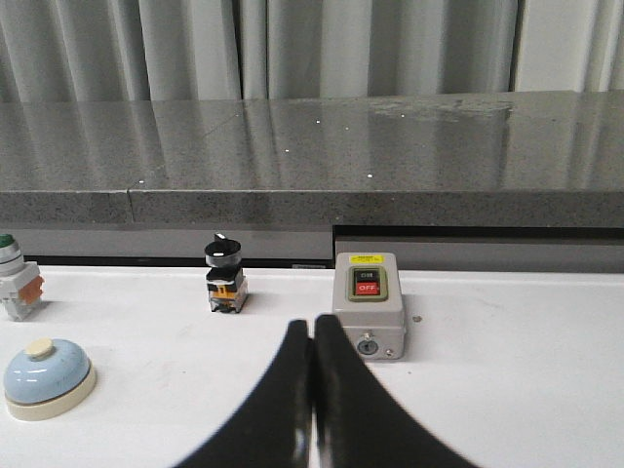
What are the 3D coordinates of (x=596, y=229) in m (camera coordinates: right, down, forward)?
(0.293, 0.007, 0.494)

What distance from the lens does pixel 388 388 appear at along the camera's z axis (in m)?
0.368

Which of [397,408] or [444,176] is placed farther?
[444,176]

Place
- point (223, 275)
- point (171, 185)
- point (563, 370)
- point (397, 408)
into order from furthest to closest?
1. point (171, 185)
2. point (223, 275)
3. point (563, 370)
4. point (397, 408)

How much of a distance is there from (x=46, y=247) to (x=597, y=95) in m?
0.986

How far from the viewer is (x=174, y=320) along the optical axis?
1.514ft

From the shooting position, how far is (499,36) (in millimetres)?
971

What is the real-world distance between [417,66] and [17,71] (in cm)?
90.8

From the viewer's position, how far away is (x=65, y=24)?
3.449ft

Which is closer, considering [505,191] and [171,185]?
[505,191]

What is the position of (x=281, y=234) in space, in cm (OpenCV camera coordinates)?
(-3.1, 1.3, 53.8)

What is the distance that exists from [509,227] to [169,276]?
0.371 m

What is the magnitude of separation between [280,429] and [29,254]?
61.4 centimetres

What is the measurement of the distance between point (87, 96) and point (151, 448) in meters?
1.003

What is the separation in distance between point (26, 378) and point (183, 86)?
2.883 ft

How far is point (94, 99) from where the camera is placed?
1136mm

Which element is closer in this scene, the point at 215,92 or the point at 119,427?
the point at 119,427

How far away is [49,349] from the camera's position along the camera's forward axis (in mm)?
363

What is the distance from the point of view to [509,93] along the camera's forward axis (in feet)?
3.285

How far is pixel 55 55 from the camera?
1126 mm

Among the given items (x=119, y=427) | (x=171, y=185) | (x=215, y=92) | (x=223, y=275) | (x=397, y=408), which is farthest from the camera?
(x=215, y=92)

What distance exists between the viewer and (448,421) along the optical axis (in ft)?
1.107

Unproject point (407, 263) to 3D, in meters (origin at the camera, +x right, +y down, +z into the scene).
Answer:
(0.110, 0.046, 0.536)
